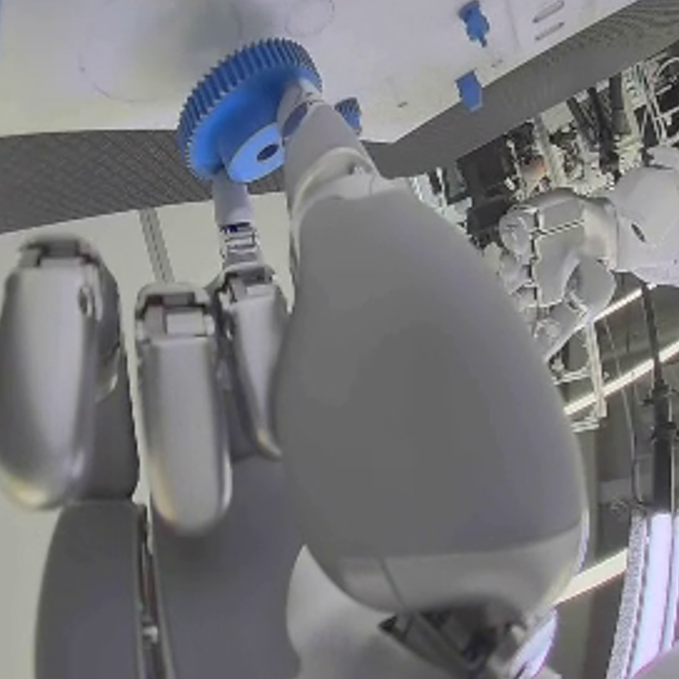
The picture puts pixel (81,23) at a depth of 6.8 cm.
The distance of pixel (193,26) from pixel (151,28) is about 1.7 cm.
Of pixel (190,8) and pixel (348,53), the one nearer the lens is pixel (190,8).
